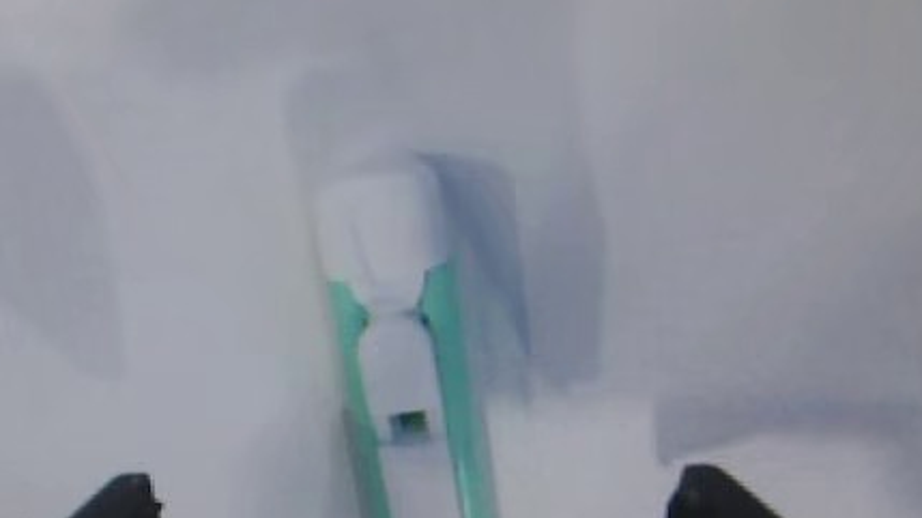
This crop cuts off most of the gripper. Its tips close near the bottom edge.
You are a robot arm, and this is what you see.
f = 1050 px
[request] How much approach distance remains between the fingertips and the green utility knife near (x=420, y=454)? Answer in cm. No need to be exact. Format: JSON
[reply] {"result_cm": 1}
